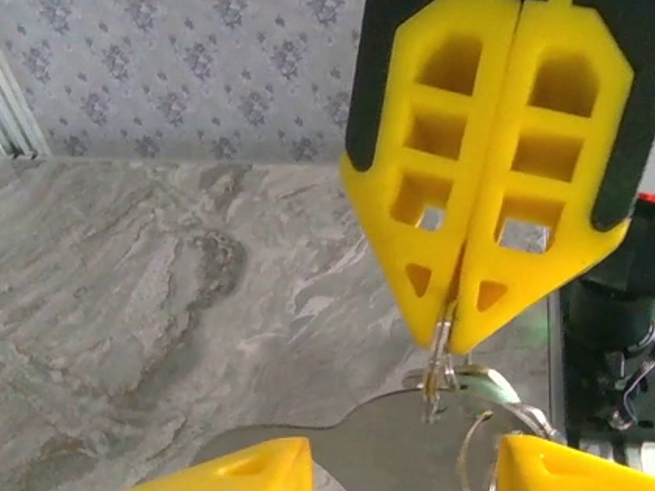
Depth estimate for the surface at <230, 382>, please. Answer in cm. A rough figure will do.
Roughly 50 cm from the viewpoint.

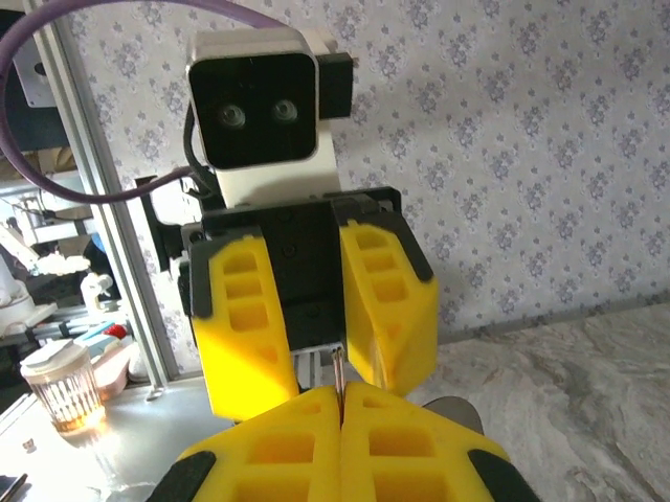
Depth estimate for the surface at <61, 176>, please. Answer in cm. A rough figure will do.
Roughly 79 cm from the viewpoint.

